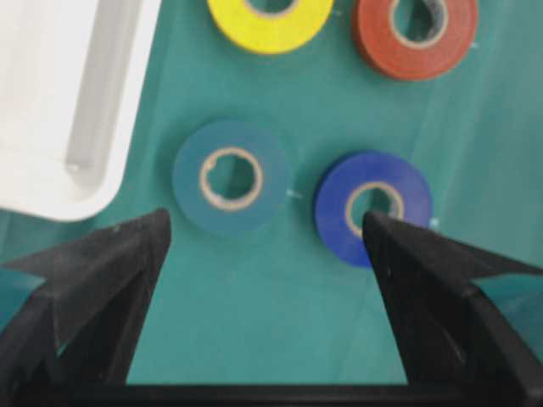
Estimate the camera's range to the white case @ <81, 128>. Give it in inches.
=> That's 13.4 in.
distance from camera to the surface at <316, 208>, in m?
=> The surface at <316, 208> sits about 0.341 m away.
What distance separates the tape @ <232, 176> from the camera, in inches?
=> I'd say 13.7 in.
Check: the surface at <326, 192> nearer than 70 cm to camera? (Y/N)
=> Y
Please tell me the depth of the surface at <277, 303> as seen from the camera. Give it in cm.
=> Roughly 36.7 cm from the viewpoint.
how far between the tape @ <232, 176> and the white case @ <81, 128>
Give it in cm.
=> Best guess: 9.9 cm.
